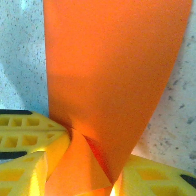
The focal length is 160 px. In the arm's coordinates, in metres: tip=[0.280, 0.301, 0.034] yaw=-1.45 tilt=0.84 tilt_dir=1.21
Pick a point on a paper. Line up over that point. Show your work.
Paper: pixel (116, 61)
Where the gripper would land: (101, 147)
Error right in the picture: about 0.011 m
Error up in the picture: about 0.056 m
Picture right, in the arm's axes = (cos(yaw), sin(yaw)) = (cos(-1.45), sin(-1.45)) = (0.121, -0.993)
Picture up, in the arm's axes = (-sin(yaw), cos(yaw)) = (0.993, 0.121)
Move = error right * picture right + error up * picture up = 0.011 * (0.121, -0.993) + 0.056 * (0.993, 0.121) = (0.057, -0.004) m
Target = tip + move = (0.280, 0.301) + (0.057, -0.004) = (0.337, 0.297) m
Distance to move = sqrt(0.057^2 + (-0.004)^2) = 0.057 m
Lined up already (within 0.02 m)? 0.057 >= 0.02, so no
